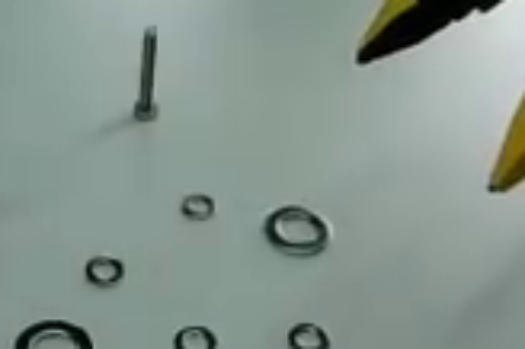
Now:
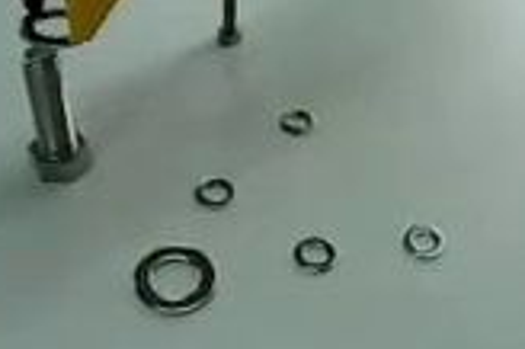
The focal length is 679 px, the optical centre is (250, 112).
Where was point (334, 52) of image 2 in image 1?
[248, 137]
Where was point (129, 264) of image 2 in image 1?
[11, 334]
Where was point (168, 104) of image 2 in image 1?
[74, 175]
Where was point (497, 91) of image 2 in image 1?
[409, 188]
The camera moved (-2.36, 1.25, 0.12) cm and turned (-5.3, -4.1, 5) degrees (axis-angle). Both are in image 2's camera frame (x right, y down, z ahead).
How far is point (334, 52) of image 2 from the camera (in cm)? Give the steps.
Same point in image 1: (248, 137)
Lens distortion: small
Without the rotation = (248, 137) rotated by (5.3, 4.1, -5) degrees = (296, 72)
Shift in x = 296 − 334 = -38 px
Pixels from centre = 296 − 250 = 46 px
Depth = (focal length × move right − pixels from centre × move ahead) ÷ shift = (679 × (-2.36) − 46 × 0.12) ÷ (-38) = (-1602.44 − 5.52) ÷ (-38) = -1607.96 ÷ (-38) = 42.3 cm
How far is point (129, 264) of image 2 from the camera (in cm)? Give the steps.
Same point in image 1: (11, 334)
Lens distortion: too large to triangulate
Depth ≈ 28.3 cm
